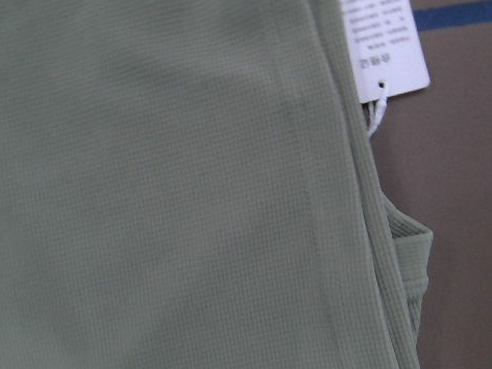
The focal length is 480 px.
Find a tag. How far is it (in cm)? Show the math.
Position in the image: (380, 28)
Opposite edges: (347, 41), (415, 27)
Span in the image = sqrt((415 - 347)^2 + (41 - 27)^2) = 69 px
Actual span ≈ 3.1 cm
Distance from the camera = focal length * actual span / span in the image = 480 * 3.1 / 69 = 21.6 cm
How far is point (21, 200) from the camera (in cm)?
22.6
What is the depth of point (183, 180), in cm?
22.0
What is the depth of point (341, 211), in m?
0.21
